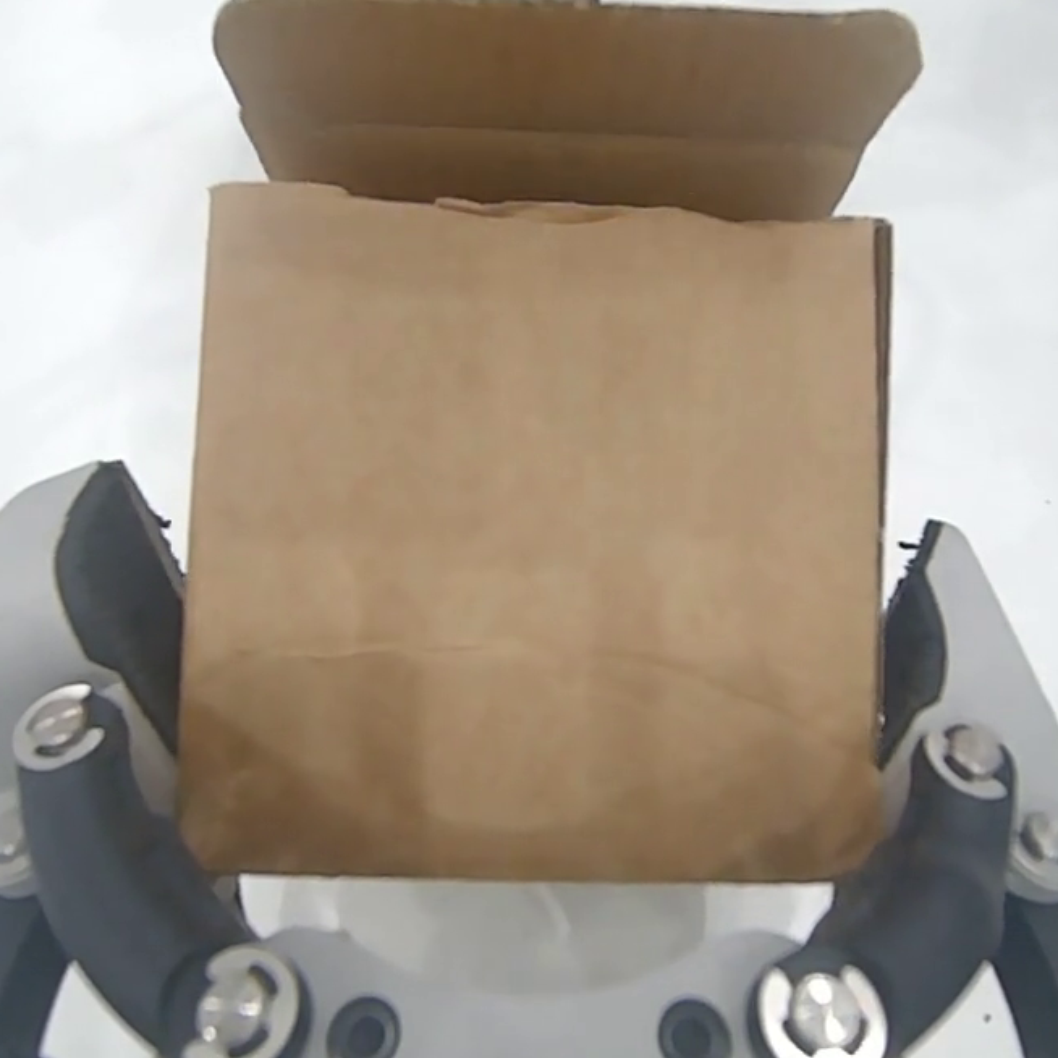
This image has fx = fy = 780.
What does the cardboard at [545, 380] measure across? In m, please.
0.085
